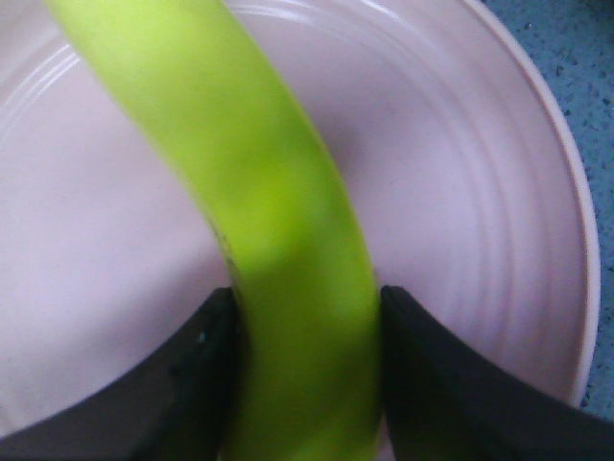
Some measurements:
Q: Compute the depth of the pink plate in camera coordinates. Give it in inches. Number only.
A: 5.7
